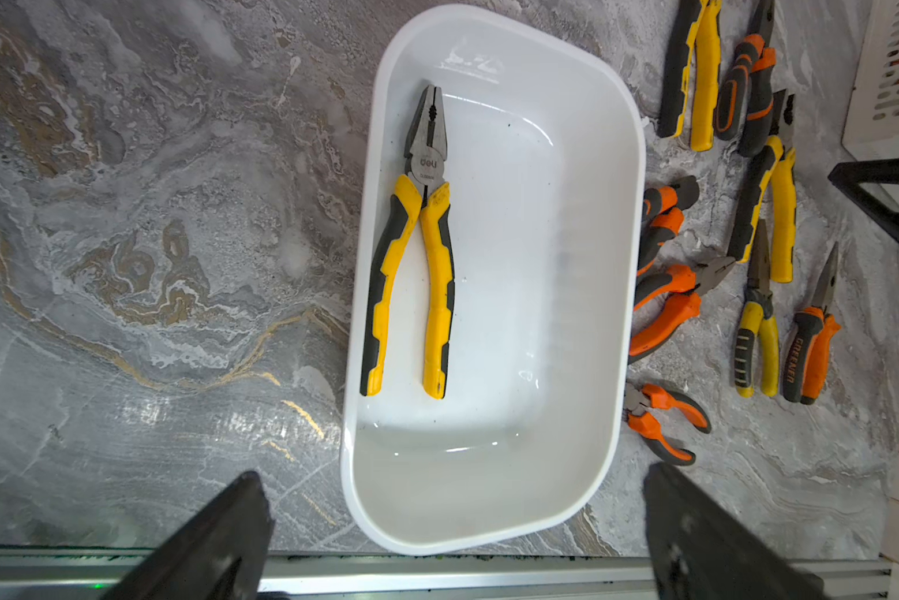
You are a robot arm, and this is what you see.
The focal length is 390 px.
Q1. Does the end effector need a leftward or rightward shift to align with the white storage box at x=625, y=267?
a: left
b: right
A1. b

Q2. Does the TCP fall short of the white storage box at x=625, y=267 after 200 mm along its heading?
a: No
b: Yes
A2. a

